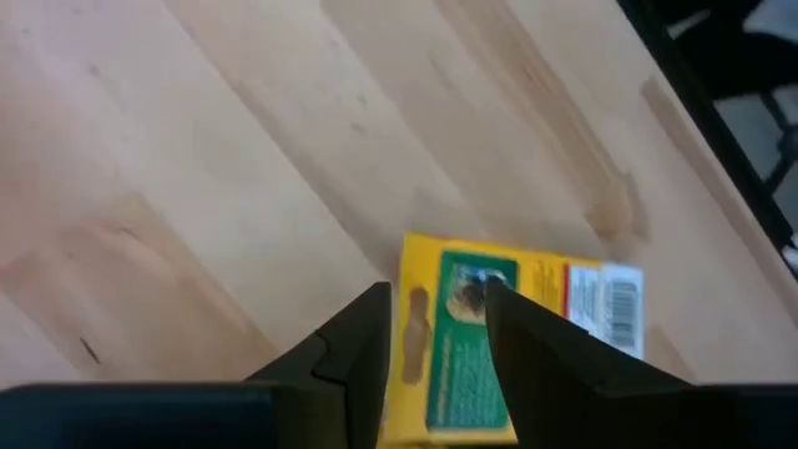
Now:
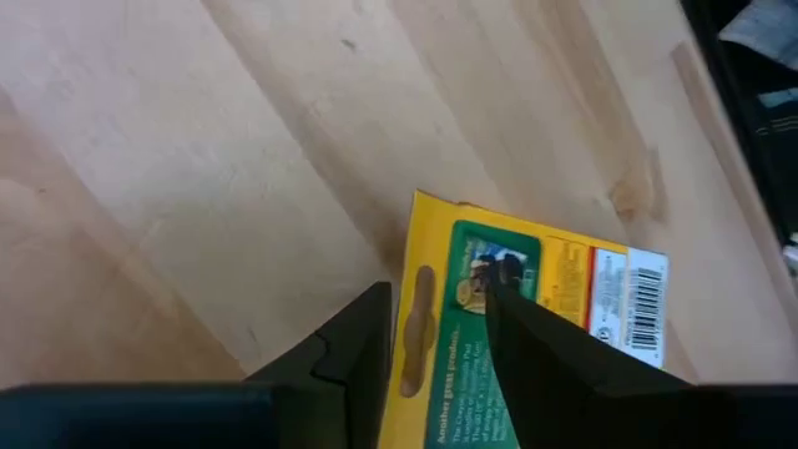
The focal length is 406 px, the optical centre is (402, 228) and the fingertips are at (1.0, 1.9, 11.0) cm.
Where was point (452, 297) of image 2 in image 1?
[444, 310]
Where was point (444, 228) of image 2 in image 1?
[433, 258]
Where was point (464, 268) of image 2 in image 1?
[452, 287]
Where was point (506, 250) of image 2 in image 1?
[488, 271]
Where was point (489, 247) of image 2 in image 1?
[473, 270]
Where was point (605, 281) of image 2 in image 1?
[580, 292]
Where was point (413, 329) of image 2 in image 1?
[410, 337]
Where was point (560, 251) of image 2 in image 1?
[536, 270]
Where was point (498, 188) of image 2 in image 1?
[480, 219]
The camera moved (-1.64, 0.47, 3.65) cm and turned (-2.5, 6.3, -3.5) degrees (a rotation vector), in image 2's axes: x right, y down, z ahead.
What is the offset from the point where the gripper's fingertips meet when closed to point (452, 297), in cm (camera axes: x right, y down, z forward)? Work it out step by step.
Match in image 1: (444, 310)
Lens distortion: small
Without the rotation = (444, 310) rotated by (2.5, -6.3, 3.5) degrees = (395, 292)
Parallax in x = 395 − 452 = -57 px
Pixels from centre = 395 − 402 = -7 px
Depth = (focal length × move right − pixels from centre × move ahead) ÷ parallax = (406 × (-1.64) − (-7) × 3.65) ÷ (-57) = (-665.84 − (-25.55)) ÷ (-57) = -640.29 ÷ (-57) = 11.2 cm
Right of the camera = (x − centre x) × depth ÷ focal length = (452 − 402) × 11.2 ÷ 406 = 1.4 cm
Down from the camera = (y − centre y) × depth ÷ focal length = (297 − 228) × 11.2 ÷ 406 = 1.9 cm
Offset = (right, down, depth) − fingertips = (1.4, 1.9, 11.2) − (1.0, 1.9, 11.0) = (0.4, 0.0, 0.2) cm
Between the fingers? yes
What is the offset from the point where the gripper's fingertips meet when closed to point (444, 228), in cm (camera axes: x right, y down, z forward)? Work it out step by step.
Match in image 1: (433, 258)
Lens distortion: small
Without the rotation = (433, 258) rotated by (2.5, -6.3, 3.5) degrees = (387, 241)
Parallax in x = 387 − 444 = -57 px
Pixels from centre = 387 − 402 = -15 px
Depth = (focal length × move right − pixels from centre × move ahead) ÷ parallax = (406 × (-1.64) − (-15) × 3.65) ÷ (-57) = (-665.84 − (-54.75)) ÷ (-57) = -611.09 ÷ (-57) = 10.7 cm
Right of the camera = (x − centre x) × depth ÷ focal length = (444 − 402) × 10.7 ÷ 406 = 1.1 cm
Down from the camera = (y − centre y) × depth ÷ focal length = (228 − 228) × 10.7 ÷ 406 = 0.0 cm
Offset = (right, down, depth) − fingertips = (1.1, 0.0, 10.7) − (1.0, 1.9, 11.0) = (0.1, -1.9, -0.3) cm
Between the fingers? no
